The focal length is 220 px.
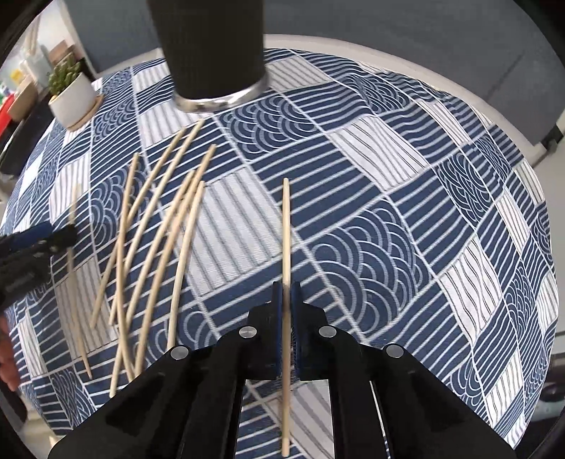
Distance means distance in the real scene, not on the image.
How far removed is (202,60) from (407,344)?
273 millimetres

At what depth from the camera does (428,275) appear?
0.434 feet

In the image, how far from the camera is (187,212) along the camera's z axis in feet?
0.482

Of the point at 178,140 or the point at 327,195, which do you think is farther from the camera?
the point at 178,140

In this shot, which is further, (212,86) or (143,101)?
(143,101)

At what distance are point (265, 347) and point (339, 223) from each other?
0.098 meters

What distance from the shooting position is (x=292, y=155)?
0.546ft

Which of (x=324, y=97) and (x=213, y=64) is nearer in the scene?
(x=213, y=64)

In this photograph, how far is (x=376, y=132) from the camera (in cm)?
18.0

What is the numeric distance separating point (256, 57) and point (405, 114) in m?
0.170

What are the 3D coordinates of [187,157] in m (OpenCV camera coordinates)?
(-0.080, -0.061, 0.166)

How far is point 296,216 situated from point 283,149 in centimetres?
6.1

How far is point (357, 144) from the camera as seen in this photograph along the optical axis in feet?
0.570

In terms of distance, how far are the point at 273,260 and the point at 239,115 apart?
14.1 centimetres

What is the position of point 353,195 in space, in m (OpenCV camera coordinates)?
(0.052, -0.025, 0.154)

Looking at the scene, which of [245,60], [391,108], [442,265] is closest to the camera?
[442,265]

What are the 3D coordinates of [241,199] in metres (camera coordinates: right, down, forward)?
(-0.029, -0.021, 0.151)

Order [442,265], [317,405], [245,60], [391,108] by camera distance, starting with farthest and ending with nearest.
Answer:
[391,108], [245,60], [442,265], [317,405]

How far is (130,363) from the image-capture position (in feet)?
0.341

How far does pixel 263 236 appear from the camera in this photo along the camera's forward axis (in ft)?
0.464

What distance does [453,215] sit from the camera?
0.151 metres

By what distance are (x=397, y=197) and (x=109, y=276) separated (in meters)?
0.232

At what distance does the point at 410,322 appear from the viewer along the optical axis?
0.394 feet
